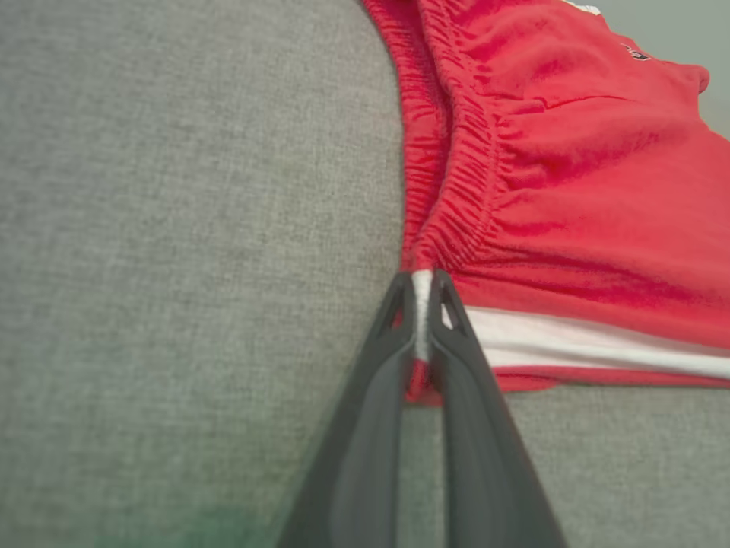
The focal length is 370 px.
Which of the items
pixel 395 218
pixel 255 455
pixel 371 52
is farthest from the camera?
pixel 371 52

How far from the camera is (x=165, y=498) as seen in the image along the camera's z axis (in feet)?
0.239

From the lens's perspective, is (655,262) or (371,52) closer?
(655,262)

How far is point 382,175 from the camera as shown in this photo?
0.118m

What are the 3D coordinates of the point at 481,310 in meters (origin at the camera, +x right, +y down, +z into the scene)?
(0.036, 0.011, 0.110)

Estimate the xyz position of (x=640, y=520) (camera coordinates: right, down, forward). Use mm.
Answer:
(77, 69, 94)

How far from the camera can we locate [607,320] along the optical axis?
117 millimetres

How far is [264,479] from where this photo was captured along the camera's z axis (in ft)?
0.256

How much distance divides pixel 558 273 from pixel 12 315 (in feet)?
0.460

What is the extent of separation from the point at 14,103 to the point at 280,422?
0.102m

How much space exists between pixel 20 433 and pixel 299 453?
5.0 centimetres

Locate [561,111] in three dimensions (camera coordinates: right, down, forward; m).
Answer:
(0.081, -0.067, 0.142)

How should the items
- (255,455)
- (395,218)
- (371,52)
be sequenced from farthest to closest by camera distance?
(371,52) > (395,218) > (255,455)

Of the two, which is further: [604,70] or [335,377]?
[604,70]

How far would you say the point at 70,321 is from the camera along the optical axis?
0.080m

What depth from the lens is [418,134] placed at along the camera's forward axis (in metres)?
0.131

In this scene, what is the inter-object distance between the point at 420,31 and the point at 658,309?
0.494 feet

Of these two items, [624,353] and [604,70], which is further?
[604,70]

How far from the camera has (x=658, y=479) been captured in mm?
100

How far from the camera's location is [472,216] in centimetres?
11.5

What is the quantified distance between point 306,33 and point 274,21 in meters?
0.012

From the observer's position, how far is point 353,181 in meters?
0.114

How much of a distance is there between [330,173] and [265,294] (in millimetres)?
42
